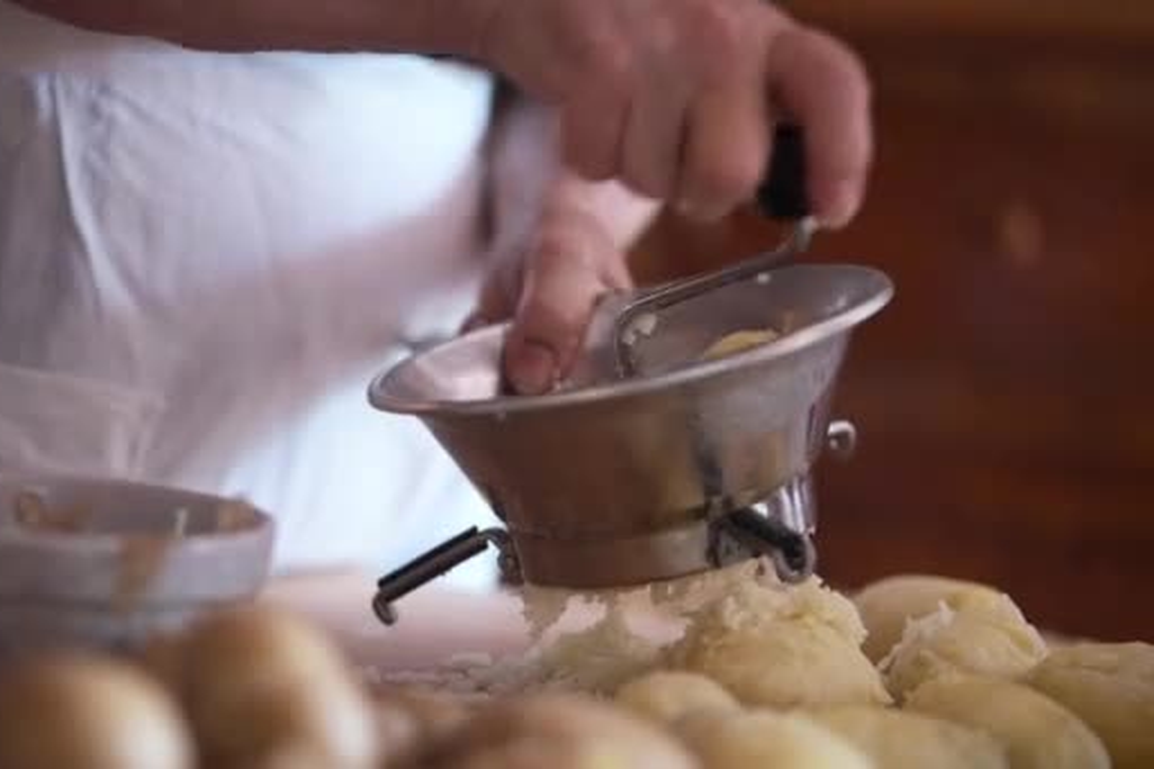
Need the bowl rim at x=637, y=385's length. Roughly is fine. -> It's 0.2 m long.
